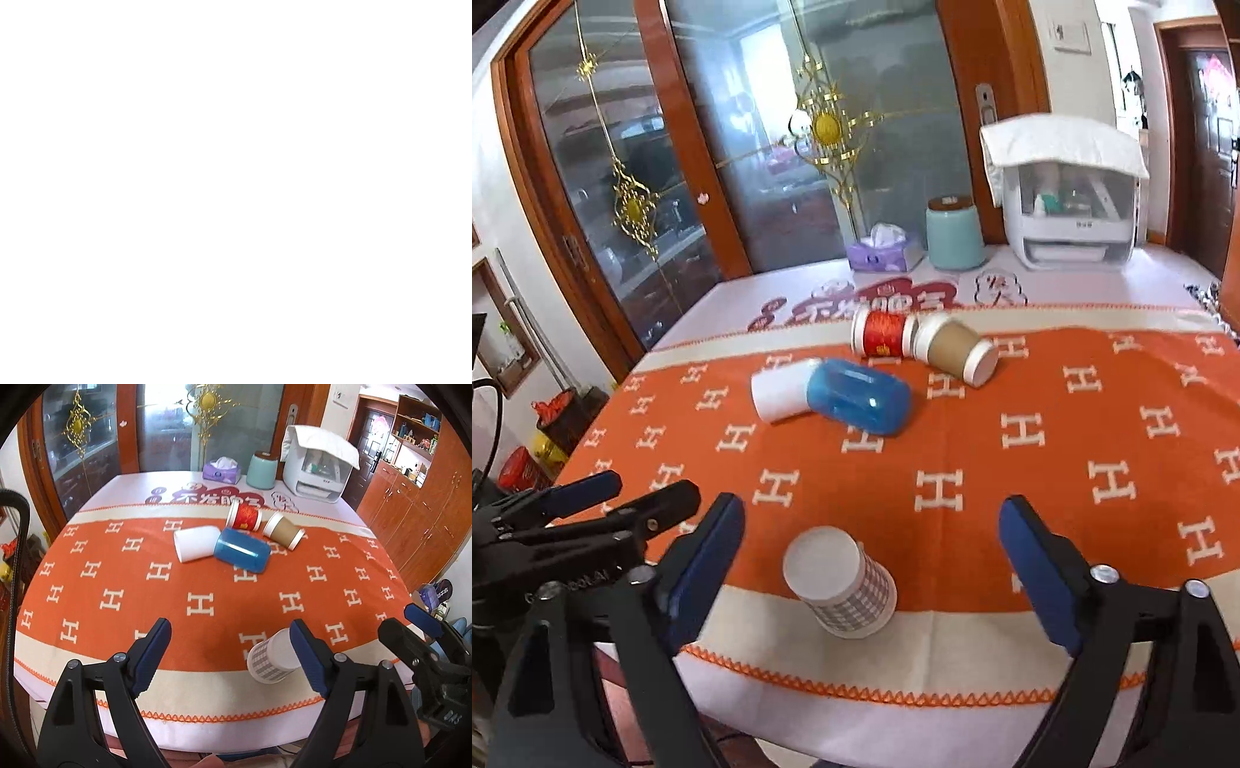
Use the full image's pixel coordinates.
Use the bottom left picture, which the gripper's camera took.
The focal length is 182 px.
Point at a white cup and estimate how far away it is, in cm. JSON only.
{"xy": [195, 543], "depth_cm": 33.9}
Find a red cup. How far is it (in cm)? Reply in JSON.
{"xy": [245, 517], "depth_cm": 41.9}
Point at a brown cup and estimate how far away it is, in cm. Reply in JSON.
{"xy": [283, 535], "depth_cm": 40.4}
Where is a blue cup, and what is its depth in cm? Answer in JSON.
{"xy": [242, 552], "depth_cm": 34.3}
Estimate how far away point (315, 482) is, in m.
0.591
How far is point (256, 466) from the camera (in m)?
0.583
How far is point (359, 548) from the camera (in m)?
0.494
